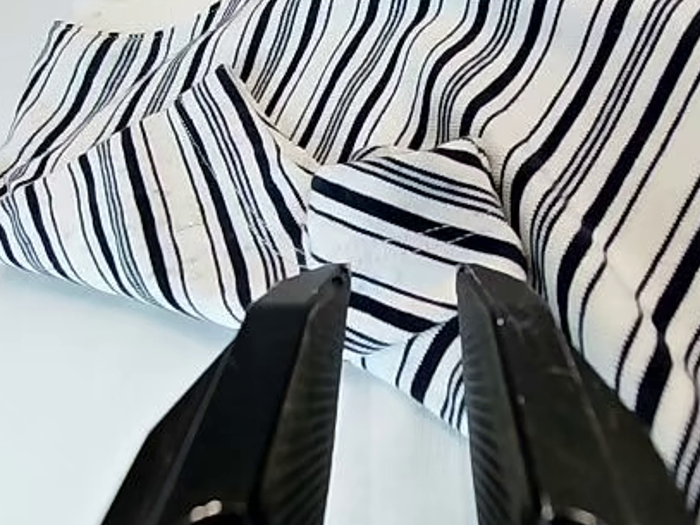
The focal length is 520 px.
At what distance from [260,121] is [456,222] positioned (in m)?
0.075

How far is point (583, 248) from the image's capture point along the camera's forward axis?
108mm

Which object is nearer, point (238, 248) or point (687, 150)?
point (687, 150)

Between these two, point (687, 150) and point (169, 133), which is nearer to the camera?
point (687, 150)

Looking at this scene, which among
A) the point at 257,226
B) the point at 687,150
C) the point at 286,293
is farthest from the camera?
the point at 257,226

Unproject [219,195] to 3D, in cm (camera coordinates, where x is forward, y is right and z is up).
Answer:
(15.4, -3.6, 1.9)

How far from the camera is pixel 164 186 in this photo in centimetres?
16.3

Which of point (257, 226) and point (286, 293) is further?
point (257, 226)

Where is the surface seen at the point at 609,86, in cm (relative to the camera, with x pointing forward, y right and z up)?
(12.3, 6.5, 4.4)

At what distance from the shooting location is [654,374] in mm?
91

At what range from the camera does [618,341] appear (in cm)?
9.6

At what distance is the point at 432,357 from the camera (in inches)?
4.44

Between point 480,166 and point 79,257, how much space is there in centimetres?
12.6

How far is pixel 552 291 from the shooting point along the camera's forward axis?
0.107 m

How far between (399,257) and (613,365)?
5.0cm

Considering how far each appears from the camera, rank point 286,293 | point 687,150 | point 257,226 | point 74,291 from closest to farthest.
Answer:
point 286,293
point 687,150
point 257,226
point 74,291

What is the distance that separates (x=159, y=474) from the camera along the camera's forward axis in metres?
0.059

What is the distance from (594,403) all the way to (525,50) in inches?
4.34

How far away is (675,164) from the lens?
110 mm

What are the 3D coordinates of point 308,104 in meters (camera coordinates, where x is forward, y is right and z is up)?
(0.162, -0.012, 0.048)

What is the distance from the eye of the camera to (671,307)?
97 millimetres

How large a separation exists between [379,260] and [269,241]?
0.036 metres

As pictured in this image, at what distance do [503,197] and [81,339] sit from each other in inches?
5.56
